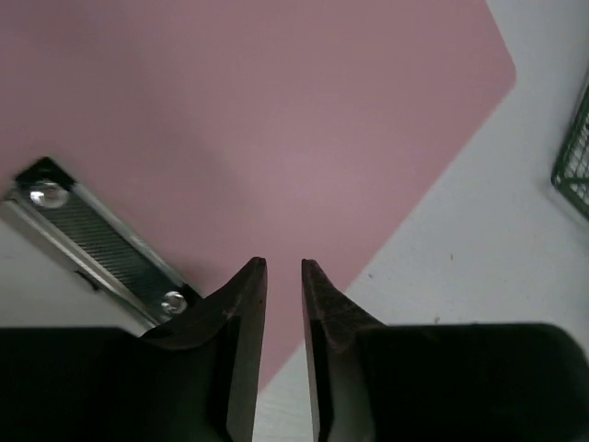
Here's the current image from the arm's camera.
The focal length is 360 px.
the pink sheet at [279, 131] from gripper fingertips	8 centimeters
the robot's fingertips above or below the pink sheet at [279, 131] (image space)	below
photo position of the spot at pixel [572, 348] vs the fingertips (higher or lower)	lower
